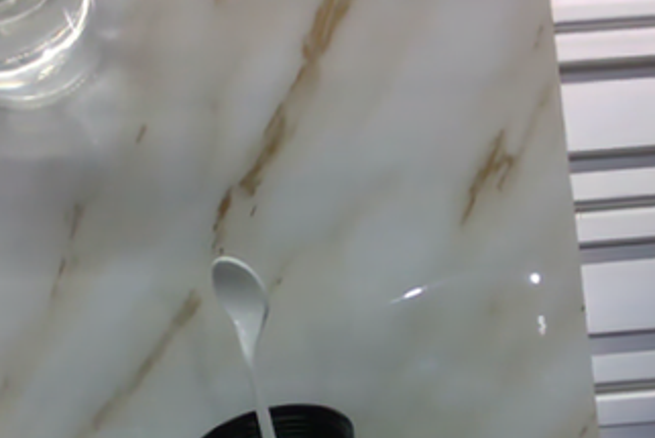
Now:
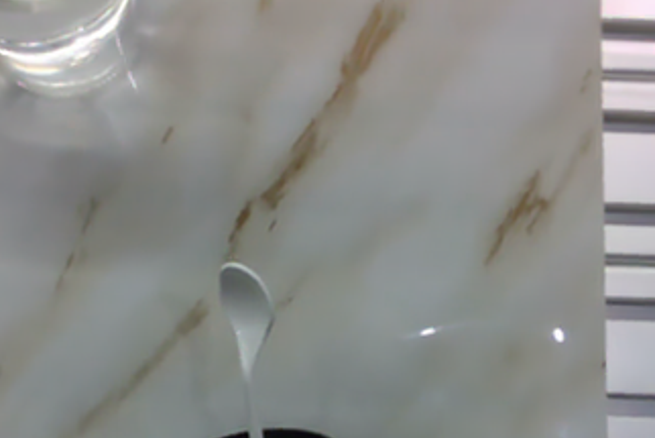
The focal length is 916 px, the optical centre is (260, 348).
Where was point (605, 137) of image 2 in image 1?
[563, 89]
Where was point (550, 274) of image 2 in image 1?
[523, 227]
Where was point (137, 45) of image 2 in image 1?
[101, 49]
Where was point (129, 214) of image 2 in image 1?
[113, 215]
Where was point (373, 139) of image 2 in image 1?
[340, 115]
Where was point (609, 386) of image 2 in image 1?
[590, 327]
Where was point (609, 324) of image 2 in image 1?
[584, 268]
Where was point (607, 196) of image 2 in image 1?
[571, 146]
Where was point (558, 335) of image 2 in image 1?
[535, 278]
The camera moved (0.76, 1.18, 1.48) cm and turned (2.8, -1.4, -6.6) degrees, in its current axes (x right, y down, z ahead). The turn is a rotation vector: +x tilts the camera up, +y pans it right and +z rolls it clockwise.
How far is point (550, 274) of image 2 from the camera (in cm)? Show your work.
Match in image 1: (523, 227)
Lens distortion: small
Corrected for the turn = (523, 227) rotated by (-2.8, 1.4, 6.6) degrees = (556, 304)
Shift in y = 304 - 274 = 30 px
Pixels from centre = 304 - 348 = -44 px
Depth = (focal length * move down - pixels from centre * move ahead) / shift = (916 * 1.18 - (-44) * 1.48) / 30 = (1080.88 - (-65.12)) / 30 = 1146 / 30 = 38.2 cm
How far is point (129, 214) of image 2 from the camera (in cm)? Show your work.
Match in image 1: (113, 215)
Lens distortion: small
Corrected for the turn = (113, 215) rotated by (-2.8, 1.4, 6.6) degrees = (150, 246)
Shift in y = 246 - 214 = 32 px
Pixels from centre = 246 - 348 = -102 px
Depth = (focal length * move down - pixels from centre * move ahead) / shift = (916 * 1.18 - (-102) * 1.48) / 32 = (1080.88 - (-150.96)) / 32 = 1231.84 / 32 = 38.5 cm
